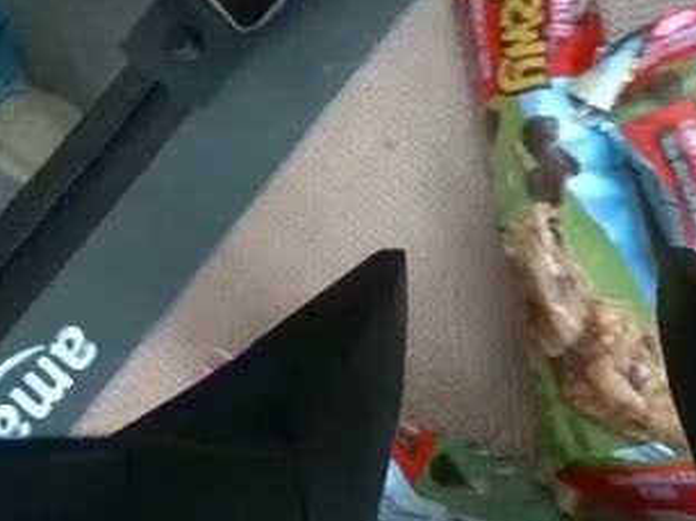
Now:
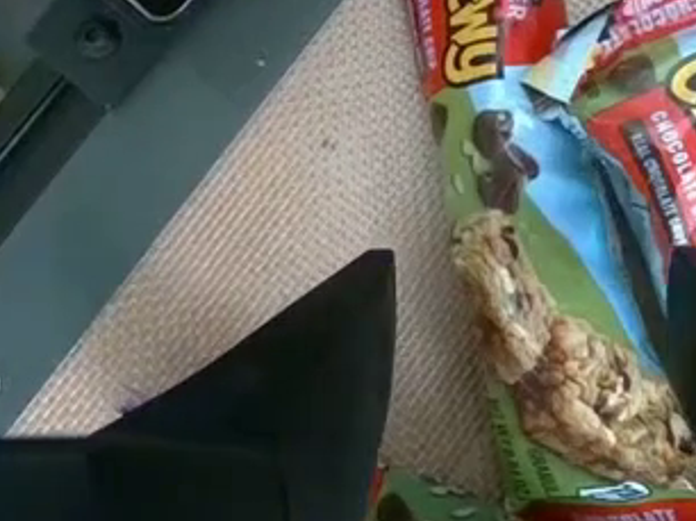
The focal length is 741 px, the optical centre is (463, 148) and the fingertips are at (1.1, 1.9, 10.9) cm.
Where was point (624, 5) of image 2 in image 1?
[657, 26]
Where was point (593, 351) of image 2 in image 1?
[627, 328]
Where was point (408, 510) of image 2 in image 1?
[457, 468]
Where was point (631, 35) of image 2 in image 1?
[663, 52]
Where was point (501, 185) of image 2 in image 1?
[549, 181]
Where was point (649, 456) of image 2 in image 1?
[671, 422]
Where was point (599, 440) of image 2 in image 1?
[631, 406]
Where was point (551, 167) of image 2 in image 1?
[591, 166]
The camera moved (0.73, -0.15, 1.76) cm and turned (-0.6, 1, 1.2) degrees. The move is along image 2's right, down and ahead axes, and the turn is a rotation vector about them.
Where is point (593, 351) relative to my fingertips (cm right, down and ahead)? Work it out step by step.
In image 1: (627, 328)
Lens distortion: small
Without the rotation = (627, 328) rotated by (0.6, -1, -1.2) degrees = (617, 316)
Disparity in y = 316 − 351 = -35 px
Pixels from centre = 316 − 148 = 168 px
Depth = (focal length × move down − pixels from centre × move ahead) ÷ disparity = (741 × (-0.15) − 168 × 1.76) ÷ (-35) = (-111.15 − 295.68) ÷ (-35) = -406.83 ÷ (-35) = 11.6 cm
Right of the camera = (x − centre x) × depth ÷ focal length = (593 − 463) × 11.6 ÷ 741 = 2.0 cm
Down from the camera = (y − centre y) × depth ÷ focal length = (351 − 148) × 11.6 ÷ 741 = 3.2 cm
From the fingertips = (right, down, depth) − fingertips = (2.0, 3.2, 11.6) − (1.1, 1.9, 10.9) = (0.9, 1.3, 0.7) cm
Between the fingers? maybe
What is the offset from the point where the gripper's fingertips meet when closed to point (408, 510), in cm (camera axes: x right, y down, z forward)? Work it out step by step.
In image 1: (457, 468)
Lens distortion: small
Without the rotation = (457, 468) rotated by (0.6, -1, -1.2) degrees = (451, 459)
Disparity in y = 459 − 510 = -51 px
Pixels from centre = 459 − 148 = 311 px
Depth = (focal length × move down − pixels from centre × move ahead) ÷ disparity = (741 × (-0.15) − 311 × 1.76) ÷ (-51) = (-111.15 − 547.36) ÷ (-51) = -658.51 ÷ (-51) = 12.9 cm
Right of the camera = (x − centre x) × depth ÷ focal length = (408 − 463) × 12.9 ÷ 741 = -1.0 cm
Down from the camera = (y − centre y) × depth ÷ focal length = (510 − 148) × 12.9 ÷ 741 = 6.3 cm
From the fingertips = (right, down, depth) − fingertips = (-1.0, 6.3, 12.9) − (1.1, 1.9, 10.9) = (-2.1, 4.4, 2.0) cm
Between the fingers? no
